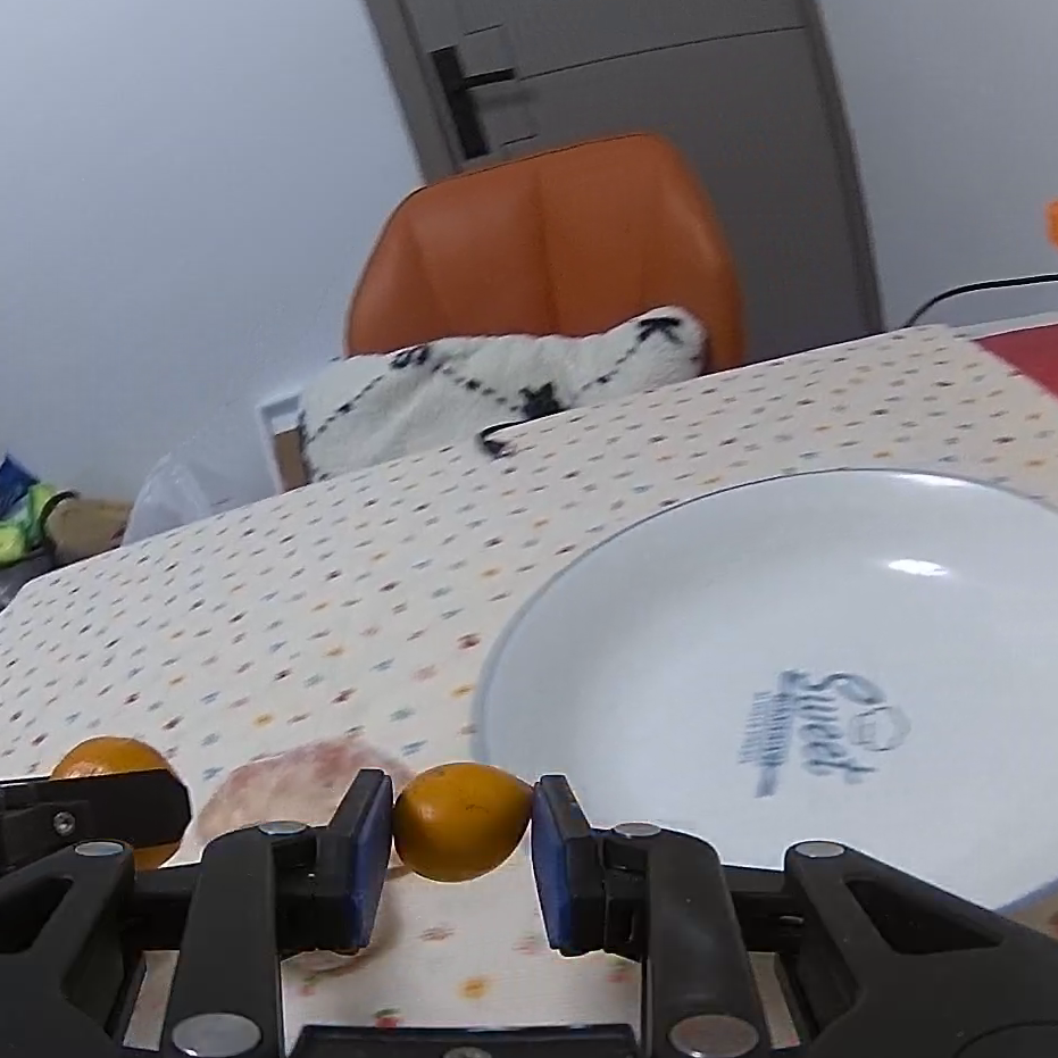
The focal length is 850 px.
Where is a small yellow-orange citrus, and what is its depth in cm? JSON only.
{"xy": [461, 822], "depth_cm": 13.3}
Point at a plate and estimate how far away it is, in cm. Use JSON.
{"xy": [1013, 566], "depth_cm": 24.1}
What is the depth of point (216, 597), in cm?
47.2
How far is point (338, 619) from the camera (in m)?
0.41
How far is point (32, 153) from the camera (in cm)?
150.8
